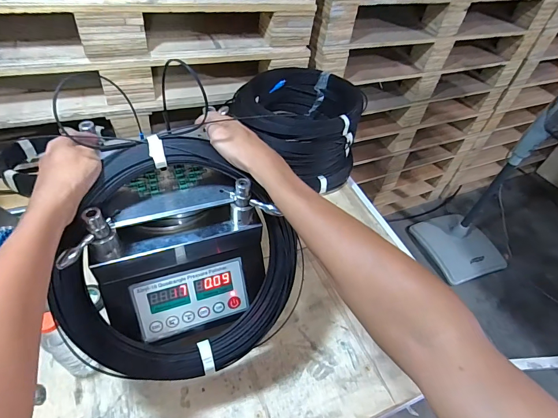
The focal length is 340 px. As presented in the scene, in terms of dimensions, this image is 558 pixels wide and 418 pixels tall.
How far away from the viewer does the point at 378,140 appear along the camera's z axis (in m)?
1.460

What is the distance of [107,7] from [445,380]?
2.912 feet

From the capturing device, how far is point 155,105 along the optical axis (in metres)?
0.947

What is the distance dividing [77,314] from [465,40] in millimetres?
1468

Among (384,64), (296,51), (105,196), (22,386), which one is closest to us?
(22,386)

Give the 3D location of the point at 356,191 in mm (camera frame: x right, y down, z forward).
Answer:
(201, -44, 899)

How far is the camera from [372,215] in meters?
0.847

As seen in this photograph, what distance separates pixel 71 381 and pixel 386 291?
522mm

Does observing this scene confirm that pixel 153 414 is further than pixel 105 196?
Yes

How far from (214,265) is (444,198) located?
190.7 centimetres

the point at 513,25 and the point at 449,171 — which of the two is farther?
the point at 449,171

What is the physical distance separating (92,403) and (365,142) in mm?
1269

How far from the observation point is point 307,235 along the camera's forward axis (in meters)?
0.353

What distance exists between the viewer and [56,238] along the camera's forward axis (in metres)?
0.320

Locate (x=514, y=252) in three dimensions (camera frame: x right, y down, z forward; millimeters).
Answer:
(1208, 223, 1764)

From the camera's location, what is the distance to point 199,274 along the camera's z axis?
0.482 meters

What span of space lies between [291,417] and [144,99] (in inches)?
32.54

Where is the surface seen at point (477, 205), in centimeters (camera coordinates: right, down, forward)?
(103.5, -1.7, 179.1)

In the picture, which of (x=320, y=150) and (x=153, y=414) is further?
(x=320, y=150)

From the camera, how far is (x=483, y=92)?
4.867ft

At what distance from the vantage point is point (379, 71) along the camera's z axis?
3.798ft

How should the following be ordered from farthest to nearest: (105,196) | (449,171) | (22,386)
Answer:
(449,171) > (105,196) > (22,386)

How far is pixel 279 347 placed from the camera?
59.9 cm
